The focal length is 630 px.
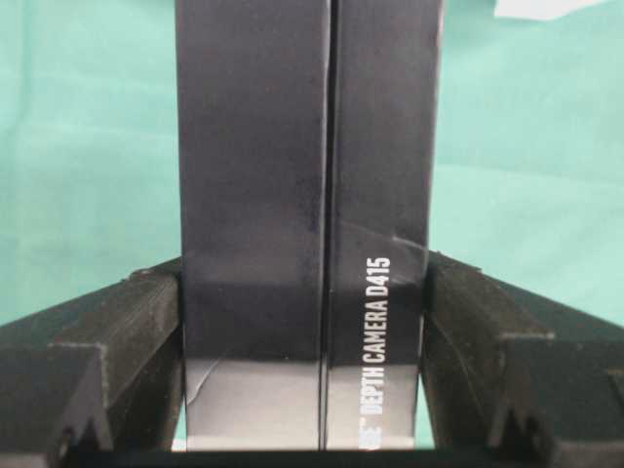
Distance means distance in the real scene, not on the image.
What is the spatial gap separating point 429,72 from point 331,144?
20mm

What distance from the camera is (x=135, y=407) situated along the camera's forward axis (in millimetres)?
120

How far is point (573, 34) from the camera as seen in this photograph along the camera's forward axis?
395 mm

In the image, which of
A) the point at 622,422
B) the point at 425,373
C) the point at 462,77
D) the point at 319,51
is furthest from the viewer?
the point at 462,77

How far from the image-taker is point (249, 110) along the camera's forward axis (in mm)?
109

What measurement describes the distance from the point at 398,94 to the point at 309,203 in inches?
0.97

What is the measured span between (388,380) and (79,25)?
0.371 meters

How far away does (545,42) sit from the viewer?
39.7 cm

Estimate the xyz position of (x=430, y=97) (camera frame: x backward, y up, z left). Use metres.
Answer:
(-0.107, 0.024, -0.021)

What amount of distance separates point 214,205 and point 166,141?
1.074 feet

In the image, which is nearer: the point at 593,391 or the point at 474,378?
the point at 593,391

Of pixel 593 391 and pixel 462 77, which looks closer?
pixel 593 391

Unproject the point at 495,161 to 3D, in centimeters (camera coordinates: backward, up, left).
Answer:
(-41.7, 5.3, -12.3)

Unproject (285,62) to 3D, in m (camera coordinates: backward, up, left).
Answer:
(-0.105, 0.030, 0.004)

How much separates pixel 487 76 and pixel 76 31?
0.269 meters

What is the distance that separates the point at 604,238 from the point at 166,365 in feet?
1.217

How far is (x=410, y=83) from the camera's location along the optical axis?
0.106 metres

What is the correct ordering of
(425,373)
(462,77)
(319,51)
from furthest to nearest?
(462,77) → (425,373) → (319,51)

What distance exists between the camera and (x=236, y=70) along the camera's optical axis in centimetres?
10.6

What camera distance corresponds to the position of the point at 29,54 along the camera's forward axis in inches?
16.57

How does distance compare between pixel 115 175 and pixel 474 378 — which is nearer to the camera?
pixel 474 378

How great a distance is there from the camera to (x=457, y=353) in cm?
11.5

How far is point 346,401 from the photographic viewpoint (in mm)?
133
